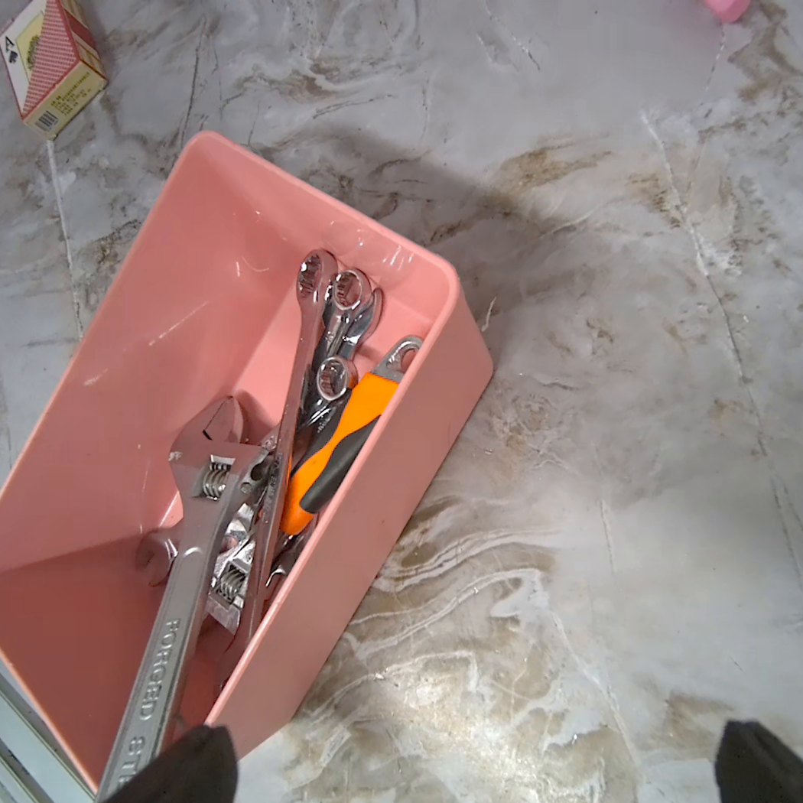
[request] What side-to-side motion aligns the claw with the big adjustable wrench?
1. left: 14.2 cm 2. right: 14.2 cm
[reply] 1.
[request] What side-to-side motion aligns the claw with the salmon-pink storage box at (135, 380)?
1. left: 17.5 cm 2. right: 17.5 cm
[reply] 1.
[request] by how far is the salmon-pink storage box above or below the gripper axis in the wrist cam image
Answer in cm.
[reply] Up: 0.4 cm.
[request] Report the distance the big adjustable wrench lies ahead of the fingertips along the gripper's heading.
1. 4.8 cm 2. 7.7 cm 3. 19.7 cm 4. 12.3 cm
[reply] 4.
